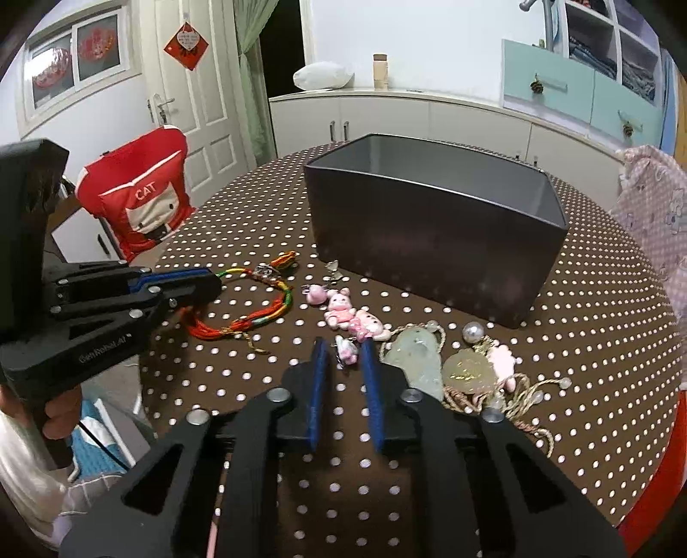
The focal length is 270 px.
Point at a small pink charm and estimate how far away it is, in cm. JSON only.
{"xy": [366, 324], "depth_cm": 12.8}
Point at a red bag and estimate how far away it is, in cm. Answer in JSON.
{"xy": [134, 186], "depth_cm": 65.2}
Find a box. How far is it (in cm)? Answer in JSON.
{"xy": [466, 229], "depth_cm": 11.1}
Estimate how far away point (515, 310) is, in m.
0.120
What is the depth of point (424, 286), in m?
0.145
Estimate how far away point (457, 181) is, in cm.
18.0
